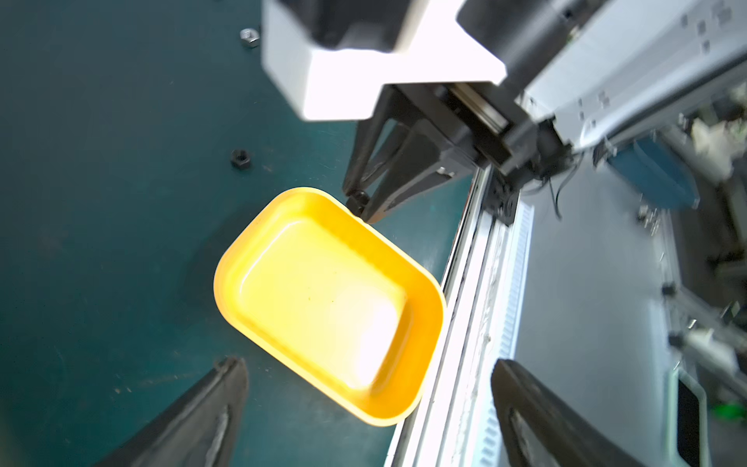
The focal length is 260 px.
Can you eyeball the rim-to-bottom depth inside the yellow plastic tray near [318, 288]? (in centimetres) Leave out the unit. 6
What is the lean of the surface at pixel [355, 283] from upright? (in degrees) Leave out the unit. 89
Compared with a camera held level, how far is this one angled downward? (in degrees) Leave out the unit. 62
